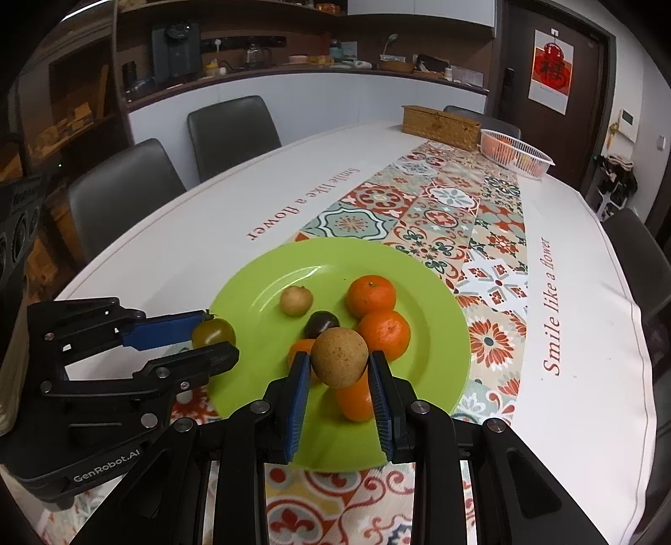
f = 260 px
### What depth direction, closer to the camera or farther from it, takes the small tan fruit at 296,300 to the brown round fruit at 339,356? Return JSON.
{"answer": "closer"}

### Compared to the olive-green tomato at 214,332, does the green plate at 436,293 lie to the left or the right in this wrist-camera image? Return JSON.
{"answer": "right"}

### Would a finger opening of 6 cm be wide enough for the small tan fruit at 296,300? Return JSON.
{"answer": true}

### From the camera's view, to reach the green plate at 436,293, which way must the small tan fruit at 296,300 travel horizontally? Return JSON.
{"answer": "right"}

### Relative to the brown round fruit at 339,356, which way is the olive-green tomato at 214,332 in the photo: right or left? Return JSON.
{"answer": "left"}

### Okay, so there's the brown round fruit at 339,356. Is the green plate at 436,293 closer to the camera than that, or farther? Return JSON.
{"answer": "farther"}

